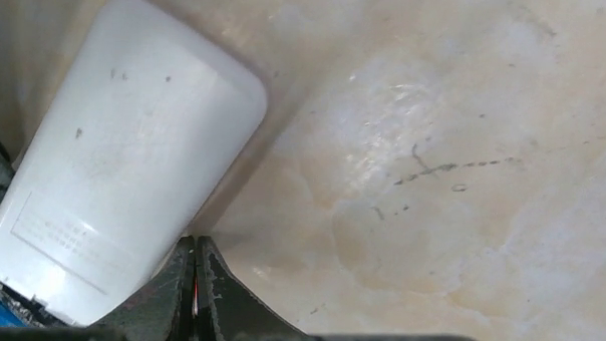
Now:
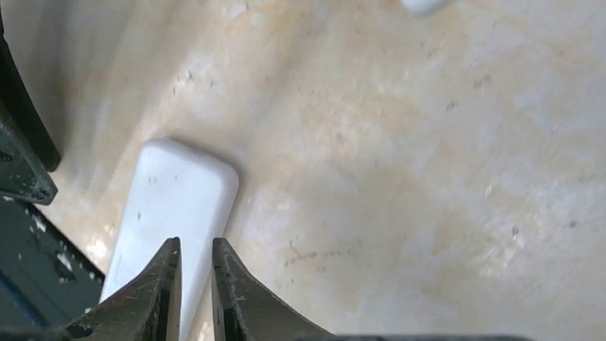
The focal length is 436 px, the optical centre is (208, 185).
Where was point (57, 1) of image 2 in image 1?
out of view
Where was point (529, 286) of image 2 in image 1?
out of view
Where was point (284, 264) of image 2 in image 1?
[397, 182]
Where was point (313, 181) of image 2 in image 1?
[477, 42]
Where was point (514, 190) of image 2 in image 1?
out of view
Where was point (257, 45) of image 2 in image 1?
out of view
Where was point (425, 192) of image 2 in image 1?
out of view
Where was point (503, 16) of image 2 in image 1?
out of view
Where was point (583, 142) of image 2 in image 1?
out of view
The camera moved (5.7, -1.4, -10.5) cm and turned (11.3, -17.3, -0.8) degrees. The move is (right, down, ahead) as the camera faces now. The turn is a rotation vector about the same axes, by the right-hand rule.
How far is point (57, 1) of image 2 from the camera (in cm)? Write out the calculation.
In image 1: out of view, so can't triangulate
Depth ≈ 24.9 cm
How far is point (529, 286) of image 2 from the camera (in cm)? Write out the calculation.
In image 1: out of view, so can't triangulate
Depth ≈ 16.7 cm
